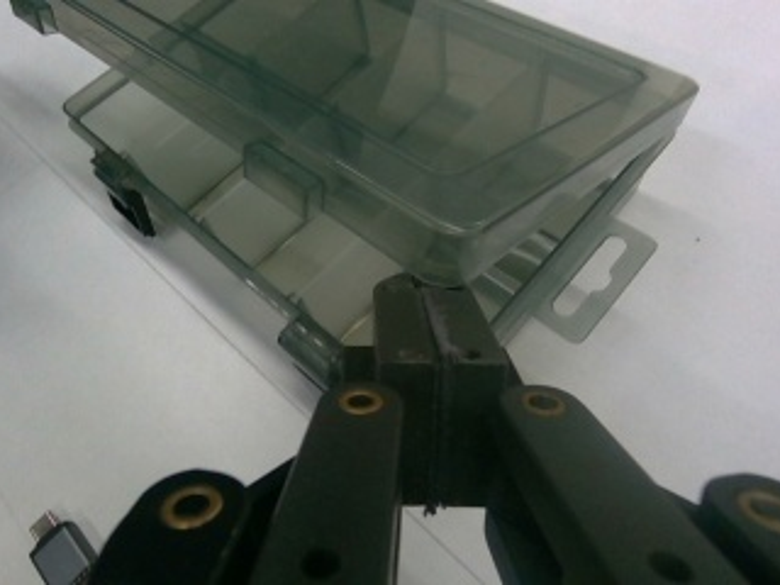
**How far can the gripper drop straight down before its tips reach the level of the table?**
7.3 cm

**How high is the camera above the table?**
17.5 cm

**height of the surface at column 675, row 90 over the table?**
4.6 cm

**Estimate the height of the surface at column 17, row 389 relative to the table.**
0.0 cm

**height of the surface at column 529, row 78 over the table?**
3.9 cm

